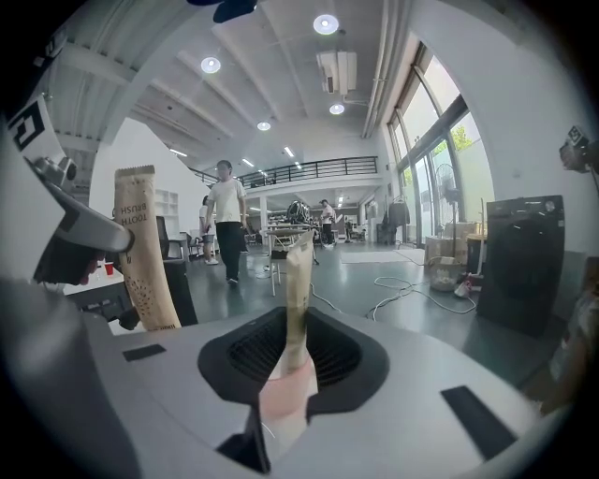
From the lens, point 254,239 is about 6.74 m away.
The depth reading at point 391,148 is 3.77 m.
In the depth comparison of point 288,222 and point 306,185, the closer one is point 288,222.
